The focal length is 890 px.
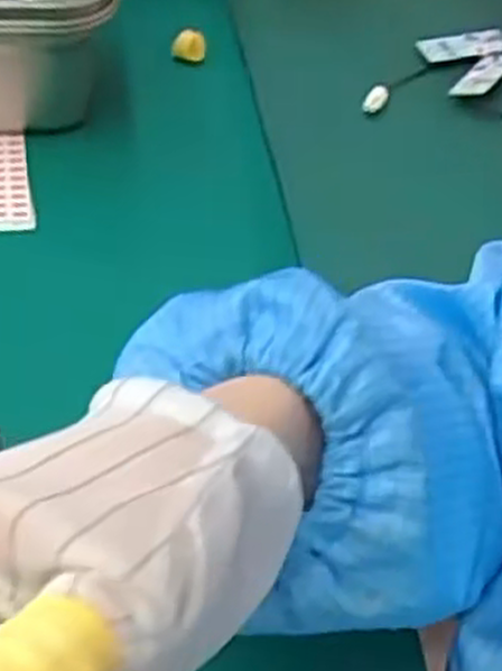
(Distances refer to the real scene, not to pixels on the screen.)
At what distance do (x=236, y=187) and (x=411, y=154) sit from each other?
122mm

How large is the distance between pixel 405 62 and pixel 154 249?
254 mm

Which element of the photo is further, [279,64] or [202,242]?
[279,64]

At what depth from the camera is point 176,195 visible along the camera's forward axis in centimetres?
61.1

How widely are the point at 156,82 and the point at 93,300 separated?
0.215m

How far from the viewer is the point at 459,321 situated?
35.6 centimetres

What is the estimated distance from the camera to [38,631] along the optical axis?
140 millimetres

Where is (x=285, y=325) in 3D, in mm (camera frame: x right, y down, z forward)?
(9, -2, 253)

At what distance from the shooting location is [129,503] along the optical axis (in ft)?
0.542

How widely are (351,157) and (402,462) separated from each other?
439 mm

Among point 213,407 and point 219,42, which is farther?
point 219,42

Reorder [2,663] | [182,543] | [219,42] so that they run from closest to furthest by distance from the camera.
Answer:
[2,663], [182,543], [219,42]

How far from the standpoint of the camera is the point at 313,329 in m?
0.248

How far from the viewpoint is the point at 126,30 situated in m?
0.707

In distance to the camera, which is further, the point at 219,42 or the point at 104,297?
the point at 219,42

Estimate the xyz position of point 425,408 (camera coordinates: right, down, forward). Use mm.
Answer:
(56, 24, 295)

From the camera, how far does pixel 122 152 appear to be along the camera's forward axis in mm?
614

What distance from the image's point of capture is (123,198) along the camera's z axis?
1.937ft

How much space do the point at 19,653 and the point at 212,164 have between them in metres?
0.533

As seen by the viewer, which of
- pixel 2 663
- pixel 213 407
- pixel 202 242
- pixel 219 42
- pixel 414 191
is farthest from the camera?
pixel 219 42

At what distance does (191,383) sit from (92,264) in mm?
297

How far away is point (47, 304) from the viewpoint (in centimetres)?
51.6

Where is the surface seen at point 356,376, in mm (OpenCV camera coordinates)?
(28, 12, 245)
